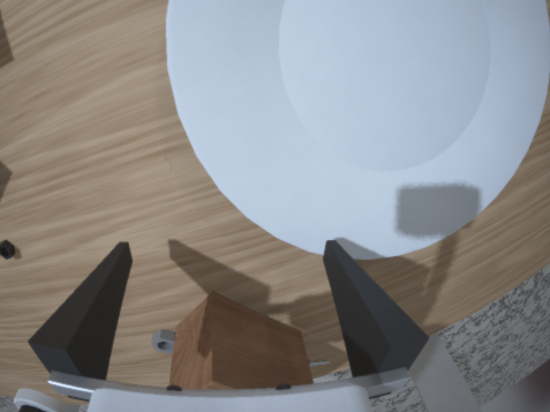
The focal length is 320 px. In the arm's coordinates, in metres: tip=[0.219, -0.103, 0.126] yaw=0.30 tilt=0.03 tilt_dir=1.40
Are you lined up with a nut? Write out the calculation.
Nut: pixel (164, 336)
Where the gripper would land: (226, 225)
Error right in the image ~ -0.049 m
Error up in the image ~ -0.102 m
Image right, in the arm's axes = (cos(yaw), sin(yaw)) = (cos(0.30), sin(0.30)) = (0.955, 0.296)
Image up, in the arm's axes = (-sin(yaw), cos(yaw)) = (-0.296, 0.955)
Move = error right * image right + error up * image up = -0.049 * (0.955, 0.296) + (-0.102) * (-0.296, 0.955) = (-0.017, -0.112) m
Target = tip + move = (0.219, -0.103) + (-0.017, -0.112) = (0.202, -0.215) m
Distance to move = sqrt((-0.017)**2 + (-0.112)**2) = 0.113 m
Lined up (within 0.02 m)? 0.113 >= 0.02, so no
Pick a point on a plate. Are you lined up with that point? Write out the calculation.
Plate: pixel (358, 58)
Where the gripper would land: (226, 225)
Error right in the image ~ 0.070 m
Error up in the image ~ 0.100 m
Image right, in the arm's axes = (cos(yaw), sin(yaw)) = (cos(0.30), sin(0.30)) = (0.955, 0.296)
Image up, in the arm's axes = (-sin(yaw), cos(yaw)) = (-0.296, 0.955)
Move = error right * image right + error up * image up = 0.070 * (0.955, 0.296) + 0.100 * (-0.296, 0.955) = (0.037, 0.116) m
Target = tip + move = (0.219, -0.103) + (0.037, 0.116) = (0.256, 0.013) m
Distance to move = sqrt(0.037**2 + 0.116**2) = 0.122 m
Lined up (within 0.02 m)? 0.122 >= 0.02, so no
